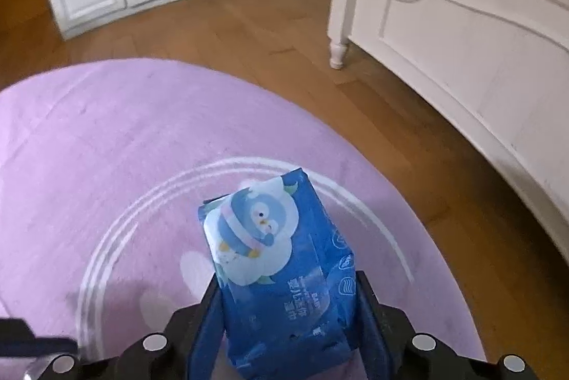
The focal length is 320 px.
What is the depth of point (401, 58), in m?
0.865
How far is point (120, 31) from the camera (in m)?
1.373
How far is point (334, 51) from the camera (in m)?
1.090
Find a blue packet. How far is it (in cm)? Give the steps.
Pixel: (283, 264)
Opposite edges: (222, 293), (354, 265)
Size in pixels = √((354 - 222)² + (293 - 265)²) = 135 px
Physical size ≈ 4.5 cm
Depth = focal length · physical size / size in pixels = 320 · 4.5 / 135 = 10.7 cm
